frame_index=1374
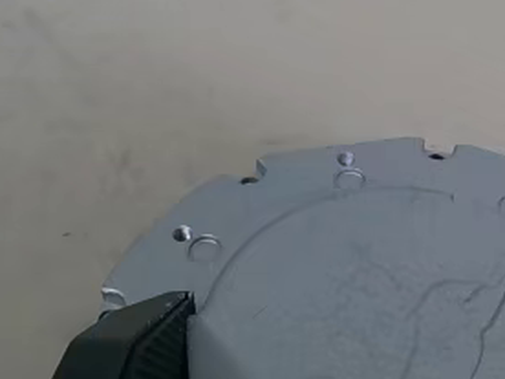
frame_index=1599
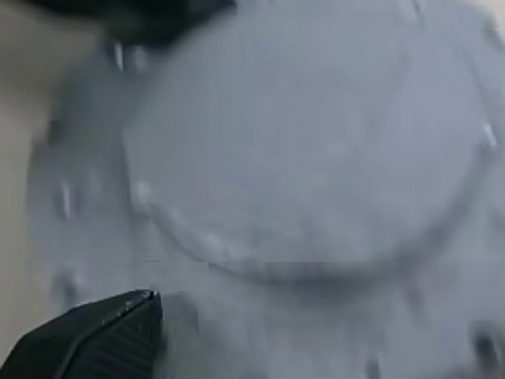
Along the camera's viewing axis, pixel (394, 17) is 13.7 cm out.
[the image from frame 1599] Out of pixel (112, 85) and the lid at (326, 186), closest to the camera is the lid at (326, 186).
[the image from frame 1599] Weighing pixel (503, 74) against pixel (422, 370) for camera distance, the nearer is pixel (422, 370).
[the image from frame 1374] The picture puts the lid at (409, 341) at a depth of 9.0 cm.
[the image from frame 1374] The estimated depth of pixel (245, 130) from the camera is 17.0 cm.
